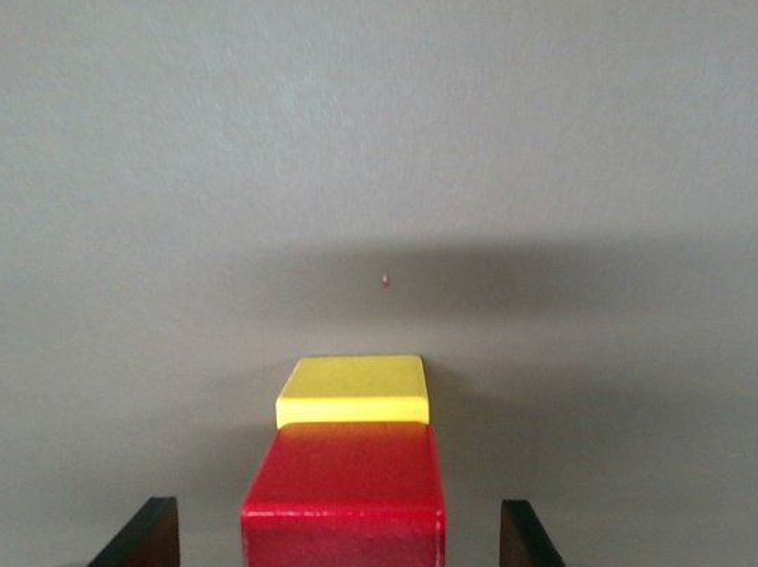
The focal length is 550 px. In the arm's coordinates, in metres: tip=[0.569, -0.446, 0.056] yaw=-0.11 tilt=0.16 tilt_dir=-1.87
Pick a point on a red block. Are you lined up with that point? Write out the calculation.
Red block: at (343, 525)
Where the gripper would land: (341, 511)
Error right in the picture: about 0.003 m
Error up in the picture: about 0.014 m, after correcting for the viewing angle (in raw pixels, the point is below the landing spot)
Picture right, in the arm's axes = (cos(yaw), sin(yaw)) = (cos(-0.11), sin(-0.11)) = (0.994, -0.110)
Picture up, in the arm's axes = (-sin(yaw), cos(yaw)) = (0.110, 0.994)
Move = error right * picture right + error up * picture up = 0.003 * (0.994, -0.110) + 0.014 * (0.110, 0.994) = (0.005, 0.014) m
New position = tip + move = (0.569, -0.446) + (0.005, 0.014) = (0.574, -0.432) m
Length of the move = sqrt(0.005^2 + 0.014^2) = 0.015 m
Lined up (within 0.02 m)? 0.015 < 0.02, so yes
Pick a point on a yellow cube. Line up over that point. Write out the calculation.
Yellow cube: at (350, 391)
Where the gripper would land: (341, 511)
Error right in the picture: about 0.001 m
Error up in the picture: about 0.026 m
Picture right, in the arm's axes = (cos(yaw), sin(yaw)) = (cos(-0.11), sin(-0.11)) = (0.994, -0.110)
Picture up, in the arm's axes = (-sin(yaw), cos(yaw)) = (0.110, 0.994)
Move = error right * picture right + error up * picture up = 0.001 * (0.994, -0.110) + 0.026 * (0.110, 0.994) = (0.004, 0.026) m
New position = tip + move = (0.569, -0.446) + (0.004, 0.026) = (0.573, -0.420) m
Length of the move = sqrt(0.004^2 + 0.026^2) = 0.026 m
Lined up before moving (within 0.02 m)? 0.026 >= 0.02, so no
